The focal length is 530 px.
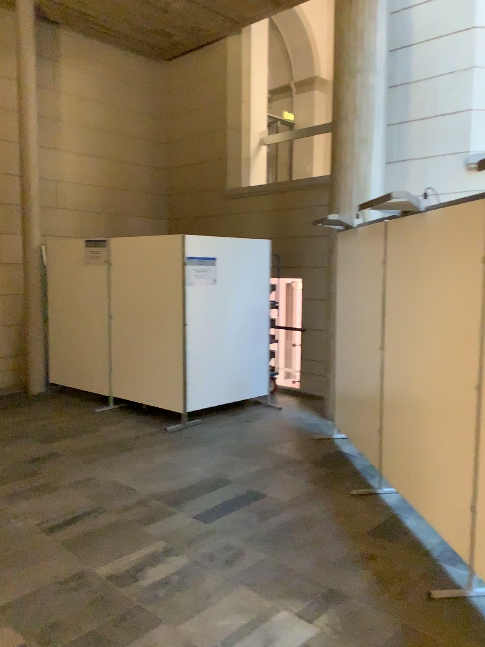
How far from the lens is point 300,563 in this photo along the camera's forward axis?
2.88 m

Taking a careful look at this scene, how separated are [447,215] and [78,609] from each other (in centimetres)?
270

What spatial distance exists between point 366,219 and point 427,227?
0.89 m

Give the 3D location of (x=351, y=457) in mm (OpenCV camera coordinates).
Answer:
(913, 1174, 4453)

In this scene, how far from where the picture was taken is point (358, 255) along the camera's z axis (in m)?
4.27

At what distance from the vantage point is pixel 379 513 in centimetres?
350

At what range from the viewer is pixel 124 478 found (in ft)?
13.2

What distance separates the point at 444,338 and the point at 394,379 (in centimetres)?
79

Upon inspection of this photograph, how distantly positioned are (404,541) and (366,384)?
52.1 inches

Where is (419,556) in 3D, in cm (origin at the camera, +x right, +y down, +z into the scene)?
(99, 133, 297)

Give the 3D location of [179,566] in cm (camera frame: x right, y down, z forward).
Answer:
(-33, 133, 286)

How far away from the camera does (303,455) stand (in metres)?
4.54

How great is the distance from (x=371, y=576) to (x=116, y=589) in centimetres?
130

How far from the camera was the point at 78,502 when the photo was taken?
3.59 metres

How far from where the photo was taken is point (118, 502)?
360cm

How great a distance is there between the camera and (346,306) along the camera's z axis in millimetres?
4559

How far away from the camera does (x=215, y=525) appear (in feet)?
10.8

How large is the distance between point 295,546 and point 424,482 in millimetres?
848
